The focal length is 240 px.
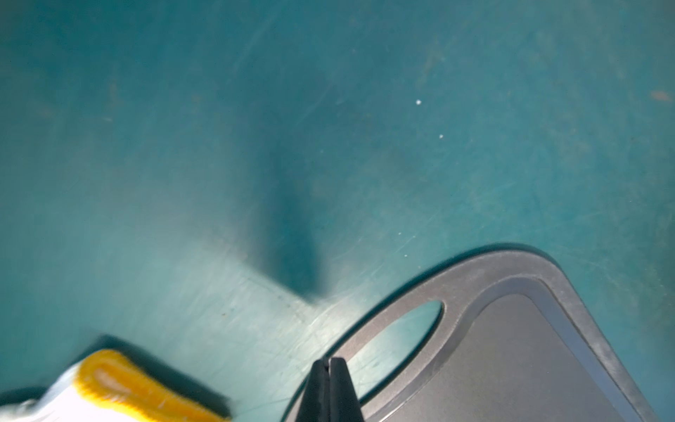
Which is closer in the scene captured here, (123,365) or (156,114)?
(156,114)

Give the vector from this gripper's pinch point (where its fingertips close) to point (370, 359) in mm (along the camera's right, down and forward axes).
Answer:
(20, 21, 34)

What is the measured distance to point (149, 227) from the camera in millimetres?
92

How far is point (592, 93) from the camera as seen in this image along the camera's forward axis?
10.1 cm

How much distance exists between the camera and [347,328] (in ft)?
0.396

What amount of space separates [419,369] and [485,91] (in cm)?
13.5

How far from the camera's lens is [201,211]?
93 millimetres

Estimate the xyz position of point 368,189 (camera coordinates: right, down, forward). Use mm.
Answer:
(15, -12, 100)

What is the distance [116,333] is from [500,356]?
0.202 metres

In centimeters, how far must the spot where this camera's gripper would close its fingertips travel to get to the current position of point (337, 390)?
2.2

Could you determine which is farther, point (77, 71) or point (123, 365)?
point (123, 365)

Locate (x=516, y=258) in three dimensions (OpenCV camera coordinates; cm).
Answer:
(9.3, 1.8, 12.0)

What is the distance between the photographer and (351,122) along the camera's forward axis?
91 mm

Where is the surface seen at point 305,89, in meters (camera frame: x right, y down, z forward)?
(-0.011, -0.044, 0.085)

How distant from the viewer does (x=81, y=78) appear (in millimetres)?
75

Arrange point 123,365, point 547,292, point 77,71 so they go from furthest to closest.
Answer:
point 547,292, point 123,365, point 77,71

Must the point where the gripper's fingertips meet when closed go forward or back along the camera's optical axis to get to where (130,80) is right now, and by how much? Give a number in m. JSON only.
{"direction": "back", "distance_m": 0.018}

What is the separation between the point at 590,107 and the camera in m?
0.103

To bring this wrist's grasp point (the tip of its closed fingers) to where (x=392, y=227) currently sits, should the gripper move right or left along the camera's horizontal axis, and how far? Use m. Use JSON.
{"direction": "right", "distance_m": 0.026}

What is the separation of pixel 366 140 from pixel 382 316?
0.080 metres

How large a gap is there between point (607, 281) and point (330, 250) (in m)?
0.166

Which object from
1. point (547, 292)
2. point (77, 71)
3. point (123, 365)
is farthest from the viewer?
point (547, 292)

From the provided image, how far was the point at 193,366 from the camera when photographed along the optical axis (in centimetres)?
11.5

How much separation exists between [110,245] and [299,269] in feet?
0.243

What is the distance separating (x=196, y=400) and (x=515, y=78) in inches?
7.99

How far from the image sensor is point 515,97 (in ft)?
0.319
